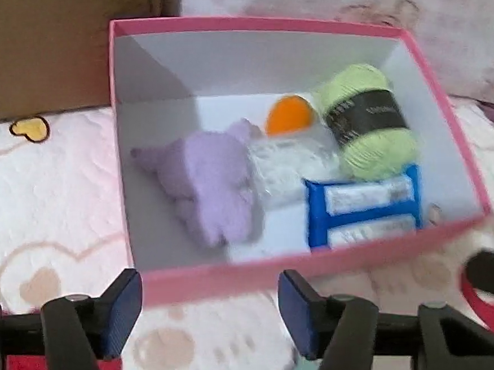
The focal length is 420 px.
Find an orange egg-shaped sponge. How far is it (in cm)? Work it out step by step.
Pixel: (290, 115)
Edge pixels: (266, 119), (313, 109)
Size in pixels = sqrt((313 - 266)^2 + (119 - 109)^2) = 48 px
True size ≈ 4.7 cm
Depth = focal length * true size / size in pixels = 420 * 4.7 / 48 = 41.1 cm
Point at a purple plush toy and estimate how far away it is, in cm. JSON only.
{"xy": [211, 185], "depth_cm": 34.0}
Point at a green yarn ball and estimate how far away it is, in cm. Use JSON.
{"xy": [371, 120], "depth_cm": 35.9}
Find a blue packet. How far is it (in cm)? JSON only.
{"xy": [363, 210], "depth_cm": 34.8}
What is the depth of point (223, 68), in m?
0.39
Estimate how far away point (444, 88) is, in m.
0.45
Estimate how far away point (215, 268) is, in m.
0.23
